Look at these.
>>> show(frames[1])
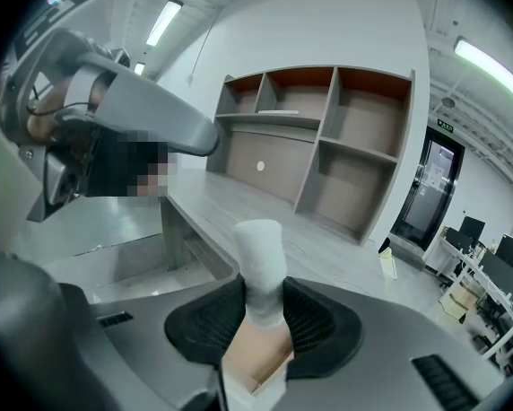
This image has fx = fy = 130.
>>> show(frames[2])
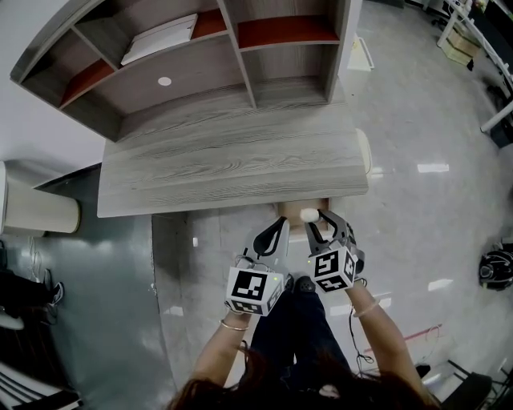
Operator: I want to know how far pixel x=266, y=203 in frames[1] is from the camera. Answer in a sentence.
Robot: The distance between the lens and pixel x=266, y=203 in frames[1] is 518 mm.
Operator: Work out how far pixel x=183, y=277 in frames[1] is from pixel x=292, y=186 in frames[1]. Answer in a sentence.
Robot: The 3D distance between pixel x=183, y=277 in frames[1] and pixel x=292, y=186 in frames[1] comes to 896 mm.
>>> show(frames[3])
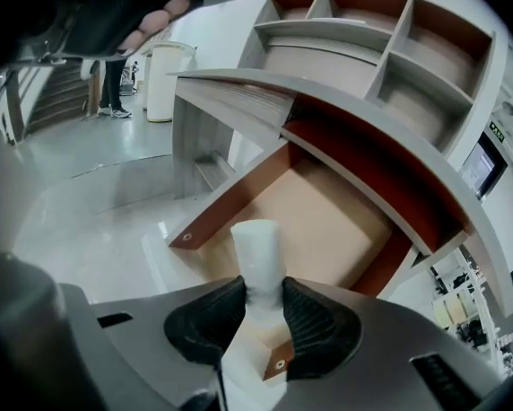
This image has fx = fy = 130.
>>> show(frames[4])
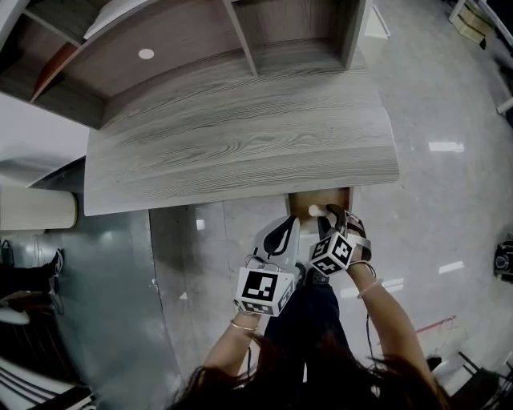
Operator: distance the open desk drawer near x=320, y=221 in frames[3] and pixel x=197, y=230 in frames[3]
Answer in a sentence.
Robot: The open desk drawer near x=320, y=221 in frames[3] and pixel x=197, y=230 in frames[3] are 154 mm apart.
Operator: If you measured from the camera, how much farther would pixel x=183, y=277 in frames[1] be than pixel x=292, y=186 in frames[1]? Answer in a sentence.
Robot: Behind pixel x=292, y=186 in frames[1], at a greater camera distance, sits pixel x=183, y=277 in frames[1], by 192 mm.
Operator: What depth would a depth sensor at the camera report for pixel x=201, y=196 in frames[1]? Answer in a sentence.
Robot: The estimated depth of pixel x=201, y=196 in frames[1] from the camera is 431 mm.
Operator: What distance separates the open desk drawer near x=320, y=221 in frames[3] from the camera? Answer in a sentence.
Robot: The open desk drawer near x=320, y=221 in frames[3] lies at roughly 161 mm from the camera.
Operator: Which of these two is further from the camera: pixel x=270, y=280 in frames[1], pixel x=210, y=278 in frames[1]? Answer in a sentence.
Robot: Of the pair pixel x=270, y=280 in frames[1] and pixel x=210, y=278 in frames[1], the one farther out is pixel x=210, y=278 in frames[1].
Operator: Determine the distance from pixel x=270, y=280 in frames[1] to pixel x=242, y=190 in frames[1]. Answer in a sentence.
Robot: Measured point to point, pixel x=270, y=280 in frames[1] and pixel x=242, y=190 in frames[1] are 523 mm apart.
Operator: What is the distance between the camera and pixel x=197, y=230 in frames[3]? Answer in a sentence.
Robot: Looking through the camera, pixel x=197, y=230 in frames[3] is about 157 mm away.
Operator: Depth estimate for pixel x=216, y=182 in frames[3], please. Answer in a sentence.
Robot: The estimated depth of pixel x=216, y=182 in frames[3] from the camera is 661 mm.
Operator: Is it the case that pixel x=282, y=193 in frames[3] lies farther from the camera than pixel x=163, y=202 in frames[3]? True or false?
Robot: false
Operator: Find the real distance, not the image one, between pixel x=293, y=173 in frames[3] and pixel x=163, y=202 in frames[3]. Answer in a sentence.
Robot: The distance separating pixel x=293, y=173 in frames[3] and pixel x=163, y=202 in frames[3] is roughly 837 mm.
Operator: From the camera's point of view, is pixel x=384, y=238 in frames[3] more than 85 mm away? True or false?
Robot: true
